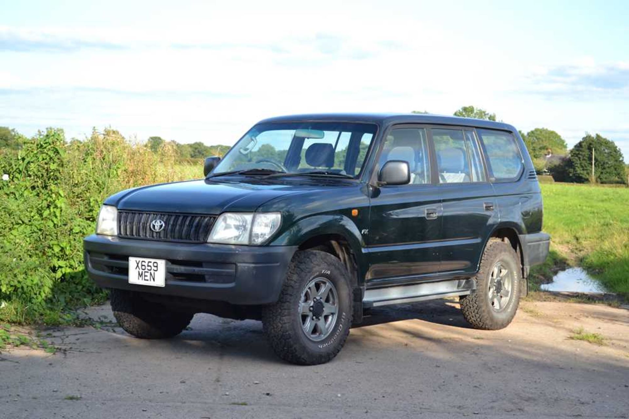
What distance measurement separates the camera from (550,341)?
8078 mm

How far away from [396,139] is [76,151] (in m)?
4.95

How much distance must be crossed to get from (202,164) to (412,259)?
8.21 m

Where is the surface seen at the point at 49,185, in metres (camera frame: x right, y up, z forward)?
(-3.08, 0.28, 10.32)

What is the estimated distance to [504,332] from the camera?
871 cm

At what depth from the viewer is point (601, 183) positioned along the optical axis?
7862 centimetres

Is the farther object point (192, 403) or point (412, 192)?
point (412, 192)

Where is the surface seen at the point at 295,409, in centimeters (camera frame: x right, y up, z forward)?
(-12, -121, 537)

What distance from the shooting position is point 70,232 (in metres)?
10.1

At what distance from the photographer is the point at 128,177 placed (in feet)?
45.2

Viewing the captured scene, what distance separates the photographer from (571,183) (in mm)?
78062

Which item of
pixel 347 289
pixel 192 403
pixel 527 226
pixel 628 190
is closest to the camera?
pixel 192 403

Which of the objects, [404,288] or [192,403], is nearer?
[192,403]

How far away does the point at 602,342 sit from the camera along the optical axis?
8.11 m

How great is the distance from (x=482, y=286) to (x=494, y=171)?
4.05 feet

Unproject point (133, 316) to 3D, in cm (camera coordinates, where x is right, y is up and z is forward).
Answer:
(-152, -90, 745)

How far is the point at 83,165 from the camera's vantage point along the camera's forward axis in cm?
1082

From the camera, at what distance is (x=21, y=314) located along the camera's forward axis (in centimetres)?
847

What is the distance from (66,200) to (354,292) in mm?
4572

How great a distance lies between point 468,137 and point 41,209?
4.89m

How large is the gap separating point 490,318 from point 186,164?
7705 millimetres

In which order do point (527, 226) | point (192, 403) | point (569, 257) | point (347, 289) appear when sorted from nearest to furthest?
1. point (192, 403)
2. point (347, 289)
3. point (527, 226)
4. point (569, 257)

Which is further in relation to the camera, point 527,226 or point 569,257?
point 569,257
